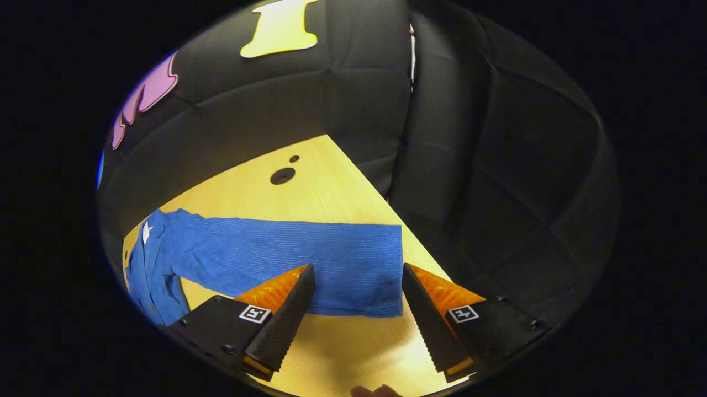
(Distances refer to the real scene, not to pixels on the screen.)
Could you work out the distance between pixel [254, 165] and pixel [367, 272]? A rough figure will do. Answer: 407 mm
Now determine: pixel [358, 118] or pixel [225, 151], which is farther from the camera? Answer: pixel [358, 118]
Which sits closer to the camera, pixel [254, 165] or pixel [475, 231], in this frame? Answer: pixel [254, 165]
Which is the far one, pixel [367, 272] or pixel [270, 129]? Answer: pixel [270, 129]
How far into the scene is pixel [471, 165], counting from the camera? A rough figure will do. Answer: 480 mm
